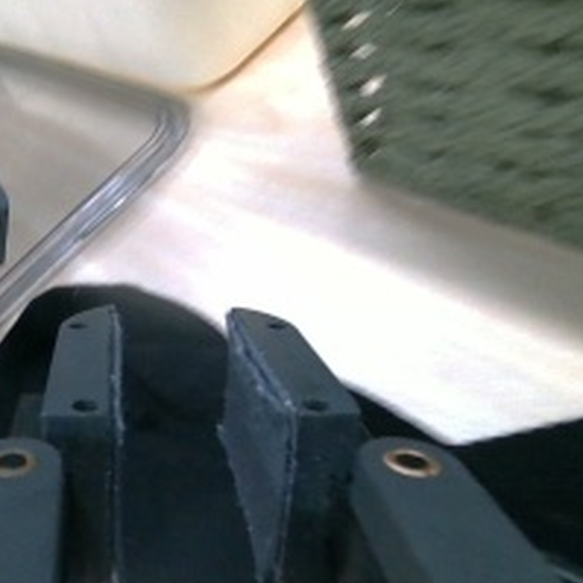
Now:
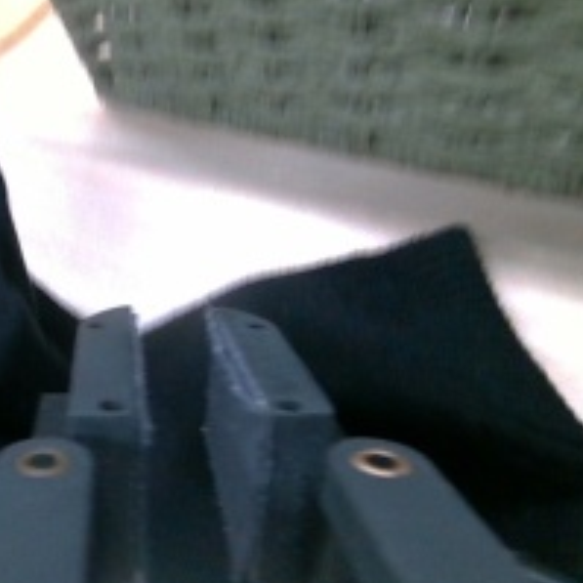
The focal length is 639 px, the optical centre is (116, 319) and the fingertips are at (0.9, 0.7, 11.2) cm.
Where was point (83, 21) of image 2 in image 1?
[355, 86]
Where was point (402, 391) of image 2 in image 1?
out of view
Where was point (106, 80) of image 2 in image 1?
[366, 150]
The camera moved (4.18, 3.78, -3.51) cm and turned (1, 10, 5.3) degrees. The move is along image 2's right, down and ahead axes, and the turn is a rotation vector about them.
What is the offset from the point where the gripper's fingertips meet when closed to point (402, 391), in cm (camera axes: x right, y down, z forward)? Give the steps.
Match in image 1: out of view, so can't triangulate
Depth by eye ≈ 11.4 cm
Right of the camera = (x - centre x) * depth / focal length = (402 - 116) * 11.4 / 639 = 5.1 cm
Down from the camera = (y - centre y) * depth / focal length = (391 - 319) * 11.4 / 639 = 1.3 cm
Offset = (right, down, depth) - fingertips = (5.1, 1.3, 11.4) - (0.9, 0.7, 11.2) = (4.2, 0.6, 0.2) cm
Between the fingers? maybe
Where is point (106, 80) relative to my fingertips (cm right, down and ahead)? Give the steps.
Match in image 1: (366, 150)
Lens distortion: small
Corrected for the turn = (366, 150) rotated by (-1, -10, -5.3) degrees = (229, 154)
Shift in x = 229 - 106 = 123 px
Pixels from centre = 229 - 116 = 113 px
Depth = (focal length * move right - pixels from centre * move ahead) / shift = (639 * 4.18 - 113 * (-3.51)) / 123 = (2671.02 - (-396.63)) / 123 = 3067.65 / 123 = 24.9 cm
Right of the camera = (x - centre x) * depth / focal length = (106 - 116) * 24.9 / 639 = -0.4 cm
Down from the camera = (y - centre y) * depth / focal length = (80 - 319) * 24.9 / 639 = -9.3 cm
Offset = (right, down, depth) - fingertips = (-0.4, -9.3, 24.9) - (0.9, 0.7, 11.2) = (-1.3, -10.0, 13.7) cm
Between the fingers? no
